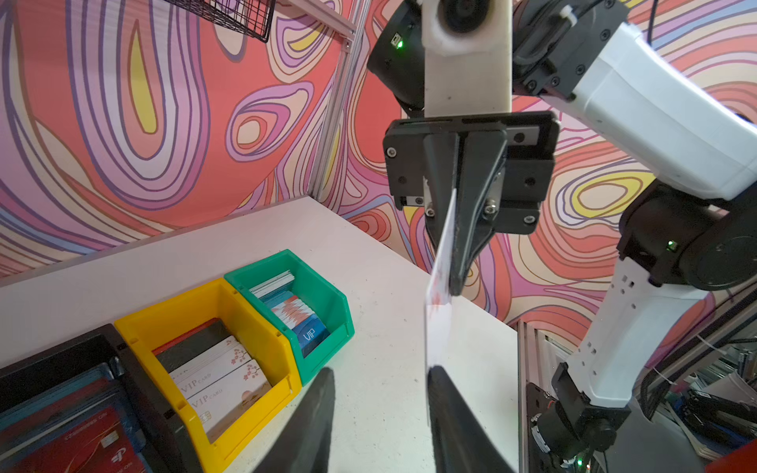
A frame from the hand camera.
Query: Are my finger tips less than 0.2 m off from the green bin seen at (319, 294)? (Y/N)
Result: N
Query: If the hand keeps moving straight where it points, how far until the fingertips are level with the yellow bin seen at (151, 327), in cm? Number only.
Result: 17.5
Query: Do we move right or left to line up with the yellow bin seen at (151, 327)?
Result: left
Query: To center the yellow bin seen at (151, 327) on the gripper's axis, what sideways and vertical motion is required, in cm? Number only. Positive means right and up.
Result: -27.7, -15.2
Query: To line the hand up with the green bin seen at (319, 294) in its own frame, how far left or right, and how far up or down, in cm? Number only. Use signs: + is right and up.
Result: -10.5, -21.0
